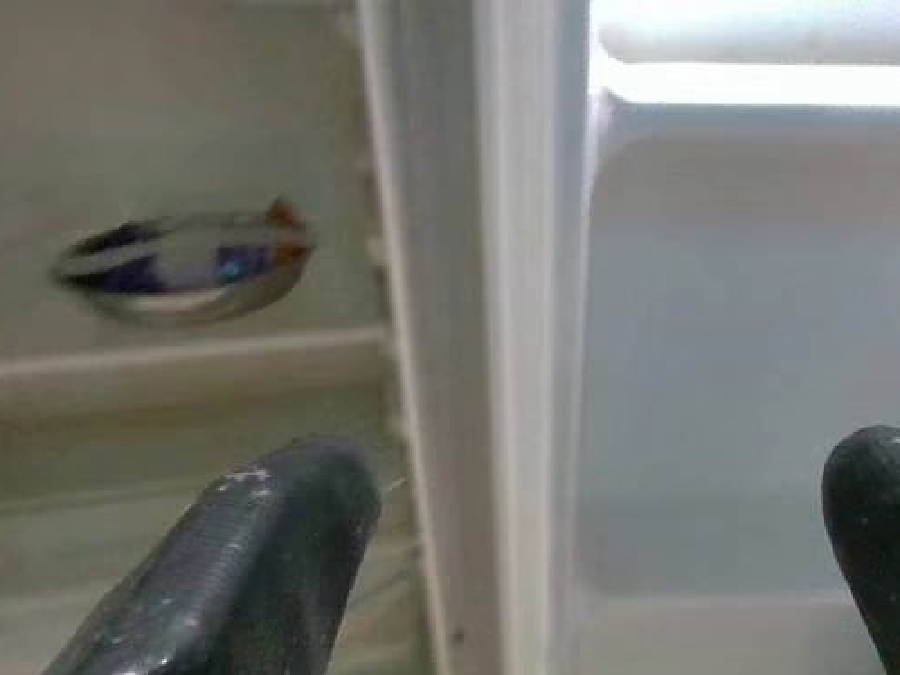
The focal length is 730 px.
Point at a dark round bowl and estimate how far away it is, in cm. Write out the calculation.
Pixel: (182, 270)
Opposite edges: (65, 288), (314, 250)
Span in the image = sqrt((314 - 65)**2 + (288 - 250)**2) = 252 px
Real span ~ 15.4 cm
Depth = focal length * real span / span in the image = 730 * 15.4 / 252 = 44.6 cm
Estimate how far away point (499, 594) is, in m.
0.408
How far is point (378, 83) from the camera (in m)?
0.273
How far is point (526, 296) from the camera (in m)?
0.250
